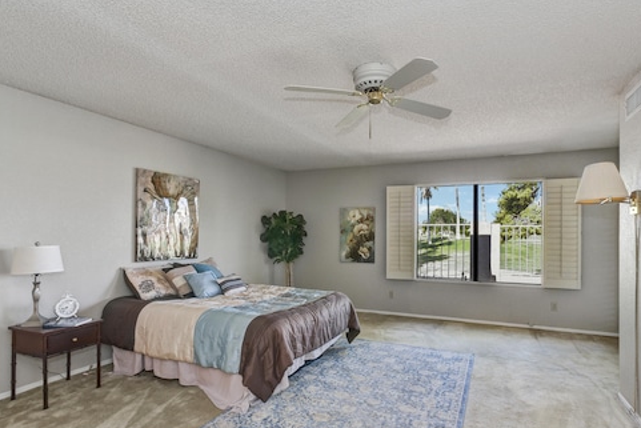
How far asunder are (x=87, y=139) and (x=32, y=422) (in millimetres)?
2647

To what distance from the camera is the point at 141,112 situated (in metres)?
3.97

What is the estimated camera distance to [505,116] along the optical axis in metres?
3.61

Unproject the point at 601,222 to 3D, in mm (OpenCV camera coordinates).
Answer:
(4113, 116, 4544)

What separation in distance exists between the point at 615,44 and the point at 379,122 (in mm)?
2196

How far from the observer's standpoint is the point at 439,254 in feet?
18.9

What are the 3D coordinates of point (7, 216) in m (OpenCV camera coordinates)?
(-2.70, 0.04, 3.34)

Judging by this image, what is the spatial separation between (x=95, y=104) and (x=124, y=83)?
2.56 feet

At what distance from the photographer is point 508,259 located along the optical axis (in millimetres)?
5199

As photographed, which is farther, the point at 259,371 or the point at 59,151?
the point at 59,151

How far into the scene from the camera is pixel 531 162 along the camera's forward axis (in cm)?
511

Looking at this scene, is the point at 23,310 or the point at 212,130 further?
the point at 212,130

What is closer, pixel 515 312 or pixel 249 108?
pixel 249 108

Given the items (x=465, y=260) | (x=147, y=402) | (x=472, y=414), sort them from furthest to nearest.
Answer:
1. (x=465, y=260)
2. (x=147, y=402)
3. (x=472, y=414)

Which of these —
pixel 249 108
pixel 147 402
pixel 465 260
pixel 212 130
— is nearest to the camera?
pixel 147 402

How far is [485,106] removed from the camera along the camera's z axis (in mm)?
3353

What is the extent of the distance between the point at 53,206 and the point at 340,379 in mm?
3251

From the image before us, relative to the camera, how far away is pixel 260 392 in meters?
2.80

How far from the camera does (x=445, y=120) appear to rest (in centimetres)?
379

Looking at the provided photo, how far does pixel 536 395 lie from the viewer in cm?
277

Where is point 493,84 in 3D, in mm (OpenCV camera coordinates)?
(1518, -1115, 2890)

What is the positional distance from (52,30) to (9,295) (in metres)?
2.32

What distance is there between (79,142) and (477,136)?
455 cm
